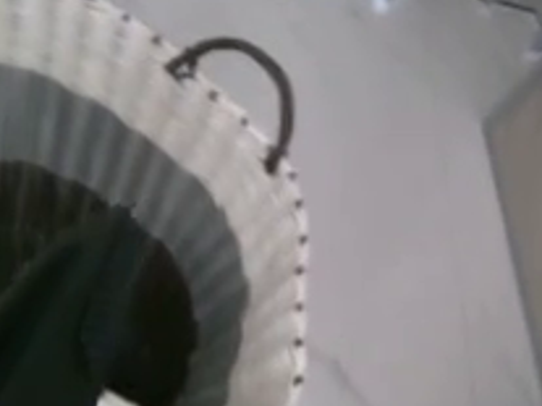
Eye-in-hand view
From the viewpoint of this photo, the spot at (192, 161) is 94.6 centimeters away.
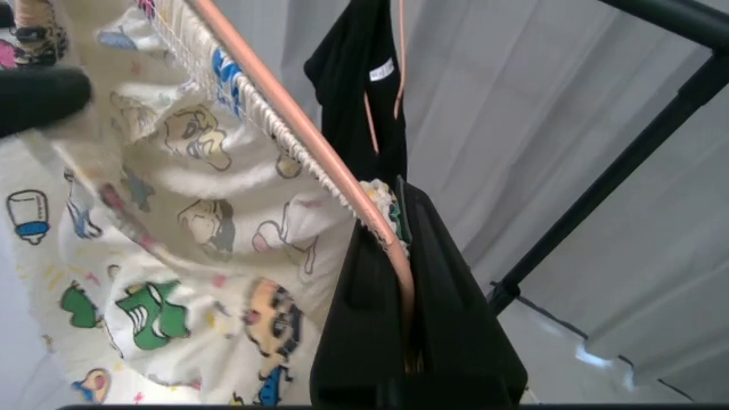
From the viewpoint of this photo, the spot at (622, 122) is 92.7 centimeters away.
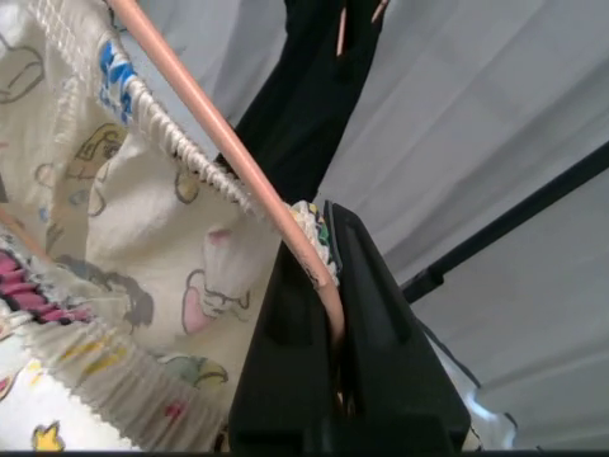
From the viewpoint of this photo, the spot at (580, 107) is 92.3 centimeters away.
